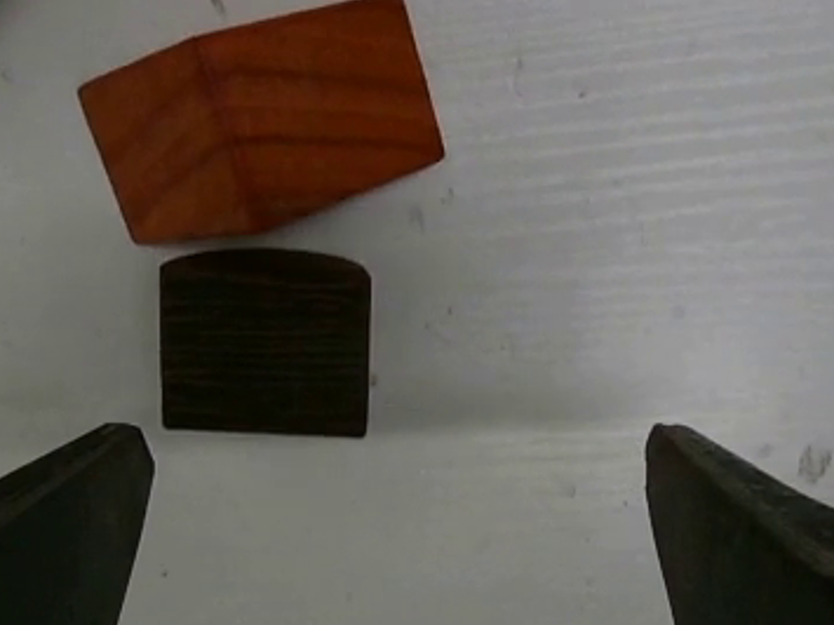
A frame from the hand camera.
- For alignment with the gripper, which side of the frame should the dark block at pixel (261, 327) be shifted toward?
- right
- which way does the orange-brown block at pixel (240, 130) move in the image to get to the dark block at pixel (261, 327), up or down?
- down
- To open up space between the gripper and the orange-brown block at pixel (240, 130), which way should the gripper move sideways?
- right
